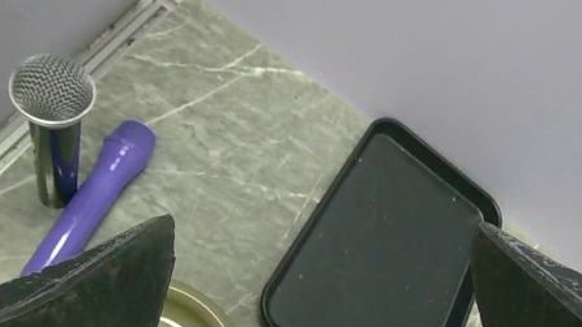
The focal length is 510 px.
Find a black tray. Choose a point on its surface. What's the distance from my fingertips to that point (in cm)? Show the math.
Where the fingertips would meet: at (321, 230), depth ≈ 14.9 cm
Black tray: at (367, 297), depth ≈ 62.4 cm
Ahead = object depth - fingertip depth = 62.4 - 14.9 = 47.5 cm
Right of the fingertips ≈ 3.7 cm
Down from the fingertips ≈ 13.8 cm
Distance = √(ahead² + right² + down²) = √(47.5² + 3.7² + 13.8²) = 49.6 cm
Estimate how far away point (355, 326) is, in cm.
60.2
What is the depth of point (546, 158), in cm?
67.1
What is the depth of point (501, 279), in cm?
11.9
